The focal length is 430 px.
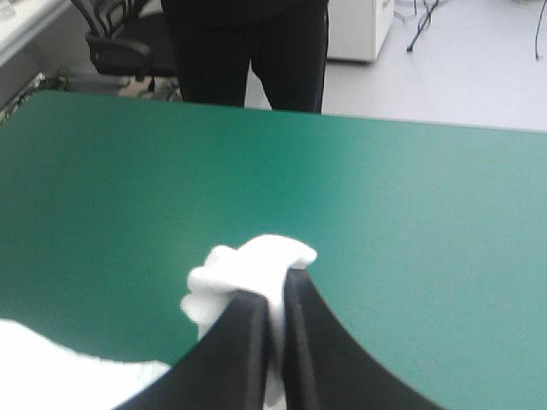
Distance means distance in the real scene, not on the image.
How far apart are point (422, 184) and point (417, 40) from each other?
5.951 feet

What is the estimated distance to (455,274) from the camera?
0.518 m

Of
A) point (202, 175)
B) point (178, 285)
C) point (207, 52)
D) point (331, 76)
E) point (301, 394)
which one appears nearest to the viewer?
point (301, 394)

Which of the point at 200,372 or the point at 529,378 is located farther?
the point at 529,378

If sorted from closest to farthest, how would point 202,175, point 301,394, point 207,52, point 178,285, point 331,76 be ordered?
point 301,394, point 178,285, point 202,175, point 207,52, point 331,76

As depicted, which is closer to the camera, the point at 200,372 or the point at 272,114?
the point at 200,372

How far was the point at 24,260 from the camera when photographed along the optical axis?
642 millimetres

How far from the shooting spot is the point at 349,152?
0.672 meters

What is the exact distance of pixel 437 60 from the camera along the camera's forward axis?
203.2cm

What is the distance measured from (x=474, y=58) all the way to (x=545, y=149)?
1.601 metres

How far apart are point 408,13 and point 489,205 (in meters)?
2.112

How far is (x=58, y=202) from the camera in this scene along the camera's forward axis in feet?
2.322

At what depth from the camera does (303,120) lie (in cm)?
74.0

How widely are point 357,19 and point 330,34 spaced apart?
0.491 ft

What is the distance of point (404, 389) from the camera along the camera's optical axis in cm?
6.9

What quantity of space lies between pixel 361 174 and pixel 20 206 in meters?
0.555

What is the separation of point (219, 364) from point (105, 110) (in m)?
0.871

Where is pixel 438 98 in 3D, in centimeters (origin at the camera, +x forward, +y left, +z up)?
(185.7, -70.9, 46.0)

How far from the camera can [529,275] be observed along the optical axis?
0.502 meters

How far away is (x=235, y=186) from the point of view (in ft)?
2.188

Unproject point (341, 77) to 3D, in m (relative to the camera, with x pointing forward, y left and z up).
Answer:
(2.082, -0.329, 0.621)

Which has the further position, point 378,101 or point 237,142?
point 378,101

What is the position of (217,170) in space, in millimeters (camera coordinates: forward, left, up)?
(697, 91, 57)
